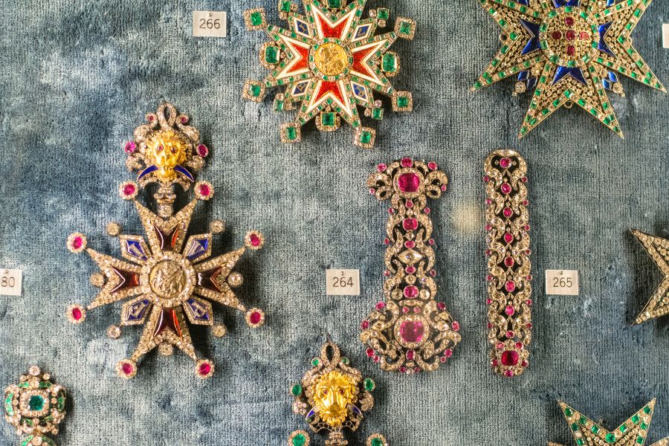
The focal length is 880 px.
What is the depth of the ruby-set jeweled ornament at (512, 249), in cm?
41.3
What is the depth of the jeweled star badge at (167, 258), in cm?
39.8
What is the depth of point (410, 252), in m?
0.41
